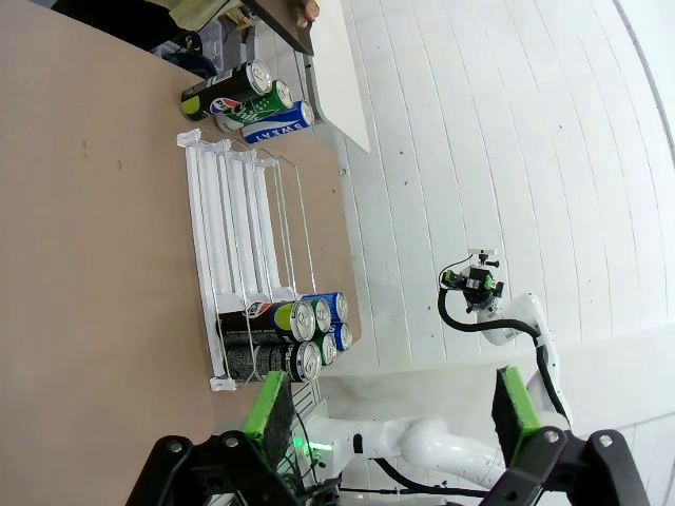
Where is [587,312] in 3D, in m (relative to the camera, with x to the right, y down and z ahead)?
(1.274, 0.277, 1.638)

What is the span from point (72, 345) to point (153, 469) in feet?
1.071

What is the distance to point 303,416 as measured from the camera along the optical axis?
1015 mm

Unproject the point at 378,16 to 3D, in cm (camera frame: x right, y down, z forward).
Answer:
(25.0, -146.8, 199.4)

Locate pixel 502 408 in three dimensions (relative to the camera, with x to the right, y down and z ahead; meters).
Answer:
(0.058, 0.053, 0.118)

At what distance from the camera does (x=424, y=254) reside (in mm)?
1961

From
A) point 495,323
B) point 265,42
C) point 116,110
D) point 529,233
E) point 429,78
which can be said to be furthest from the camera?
point 265,42

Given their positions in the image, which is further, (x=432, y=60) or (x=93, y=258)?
(x=432, y=60)

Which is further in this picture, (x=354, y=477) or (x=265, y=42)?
(x=265, y=42)

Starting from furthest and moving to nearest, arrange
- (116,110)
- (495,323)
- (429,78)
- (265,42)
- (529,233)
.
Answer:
(265,42) → (429,78) → (529,233) → (495,323) → (116,110)

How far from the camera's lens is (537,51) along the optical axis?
66.44 inches

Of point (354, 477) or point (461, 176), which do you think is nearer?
point (461, 176)

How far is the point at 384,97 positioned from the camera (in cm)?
200.0

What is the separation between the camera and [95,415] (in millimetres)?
324

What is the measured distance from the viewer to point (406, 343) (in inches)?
79.22

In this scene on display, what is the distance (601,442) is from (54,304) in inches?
16.57

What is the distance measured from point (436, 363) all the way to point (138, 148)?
6.056 ft

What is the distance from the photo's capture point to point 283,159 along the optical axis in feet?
2.689

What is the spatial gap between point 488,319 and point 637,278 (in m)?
1.343

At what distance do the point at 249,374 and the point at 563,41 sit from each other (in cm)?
225.4

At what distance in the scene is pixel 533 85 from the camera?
5.617 ft

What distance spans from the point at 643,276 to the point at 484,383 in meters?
1.035

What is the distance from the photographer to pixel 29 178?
286mm
